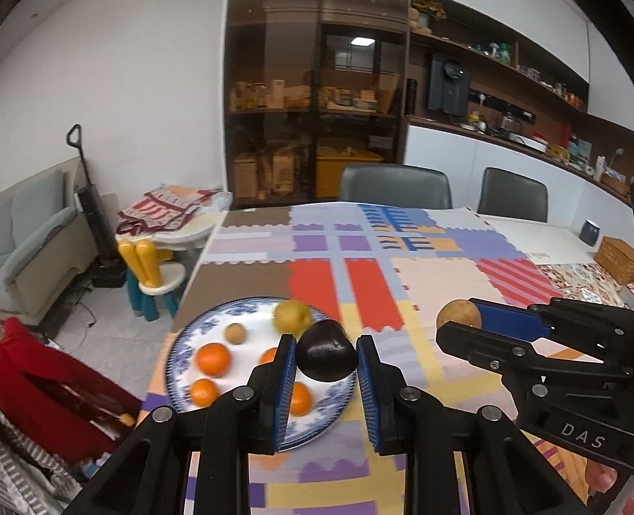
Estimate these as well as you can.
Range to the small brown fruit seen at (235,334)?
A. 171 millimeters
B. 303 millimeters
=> B
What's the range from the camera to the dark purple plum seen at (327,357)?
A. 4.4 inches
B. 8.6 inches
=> A
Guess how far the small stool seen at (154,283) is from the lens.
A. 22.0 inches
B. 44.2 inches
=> B
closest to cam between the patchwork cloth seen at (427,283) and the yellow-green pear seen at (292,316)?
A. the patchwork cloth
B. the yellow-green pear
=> B
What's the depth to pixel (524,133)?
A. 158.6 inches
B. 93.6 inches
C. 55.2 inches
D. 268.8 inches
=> C
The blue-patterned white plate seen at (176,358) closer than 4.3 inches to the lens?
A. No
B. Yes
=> A
